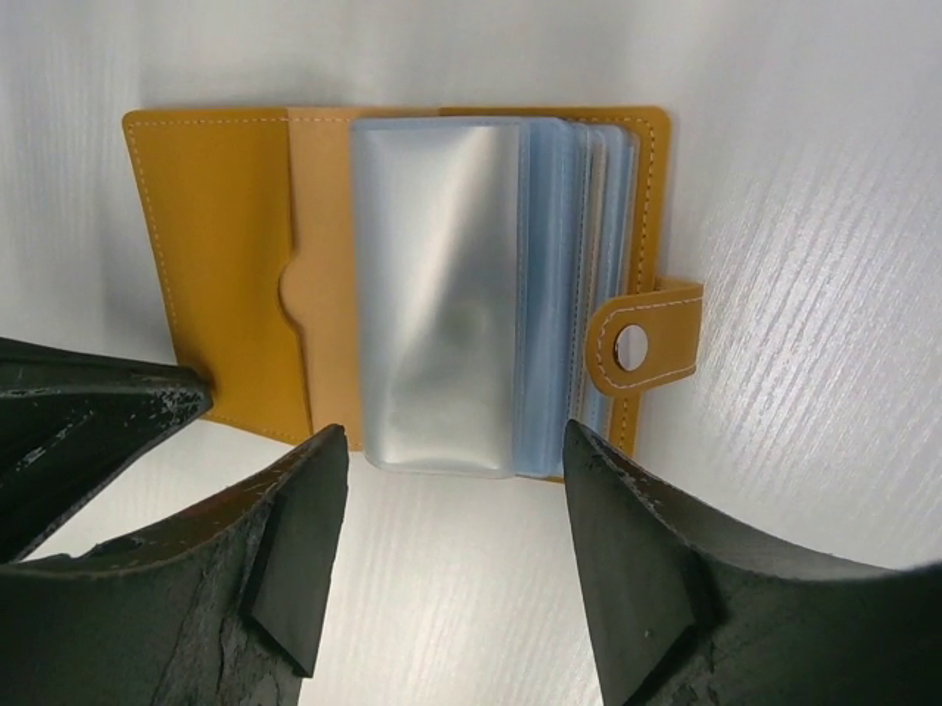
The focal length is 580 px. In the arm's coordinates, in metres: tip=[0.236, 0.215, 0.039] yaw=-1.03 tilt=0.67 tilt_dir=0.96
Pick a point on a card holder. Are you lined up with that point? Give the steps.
Card holder: at (246, 197)
Going straight down, the gripper lands at: (471, 418)
Offset right in the picture: about -0.073 m
Offset up in the picture: about 0.059 m
Picture right, in the arm's axes = (cos(yaw), sin(yaw)) = (cos(-1.03), sin(-1.03)) = (0.515, -0.857)
Picture up, in the arm's axes = (-sin(yaw), cos(yaw)) = (0.857, 0.515)
Move = offset right * picture right + offset up * picture up = -0.073 * (0.515, -0.857) + 0.059 * (0.857, 0.515) = (0.013, 0.093) m
Goal = tip + move = (0.236, 0.215) + (0.013, 0.093) = (0.249, 0.308) m
Length of the move = sqrt(0.013^2 + 0.093^2) = 0.094 m
Lined up (within 0.02 m)? 0.094 >= 0.02, so no
